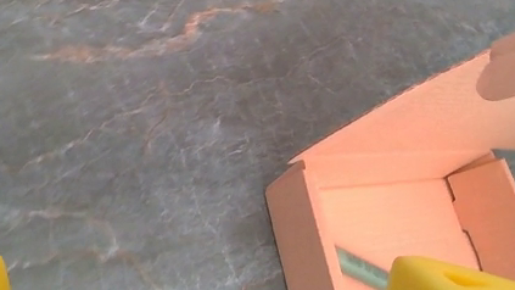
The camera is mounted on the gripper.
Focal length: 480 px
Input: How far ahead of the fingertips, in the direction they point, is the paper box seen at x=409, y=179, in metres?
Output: 0.186 metres
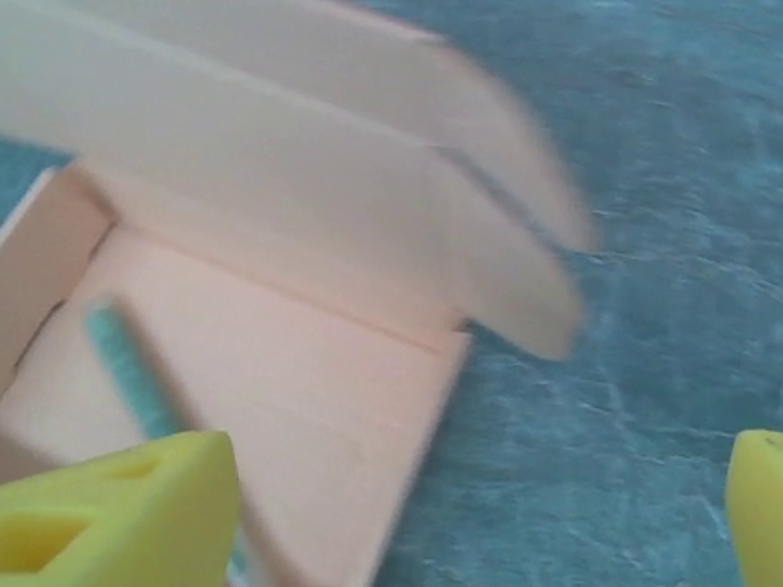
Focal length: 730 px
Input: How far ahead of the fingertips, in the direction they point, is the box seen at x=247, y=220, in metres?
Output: 0.137 metres
